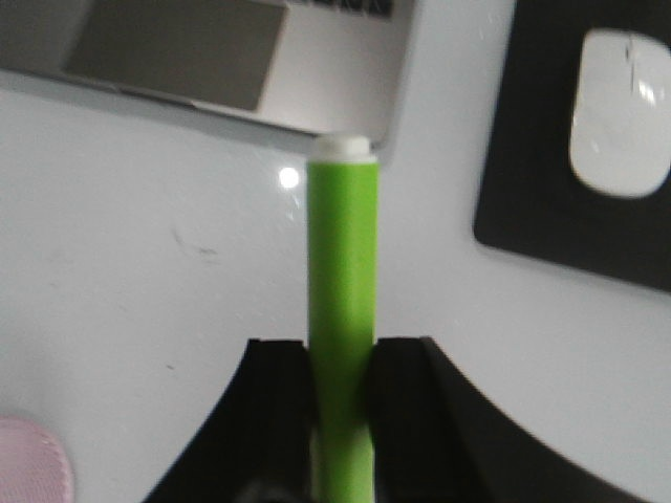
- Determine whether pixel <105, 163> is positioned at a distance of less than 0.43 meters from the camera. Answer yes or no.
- Yes.
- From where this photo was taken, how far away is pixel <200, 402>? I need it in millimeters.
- 283 millimeters.
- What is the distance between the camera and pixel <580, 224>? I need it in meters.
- 0.309 meters.
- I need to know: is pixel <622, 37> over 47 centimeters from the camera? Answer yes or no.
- No.
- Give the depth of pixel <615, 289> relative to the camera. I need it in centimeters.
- 29.7 centimeters.
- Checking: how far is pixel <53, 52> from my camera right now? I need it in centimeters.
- 35.5 centimeters.
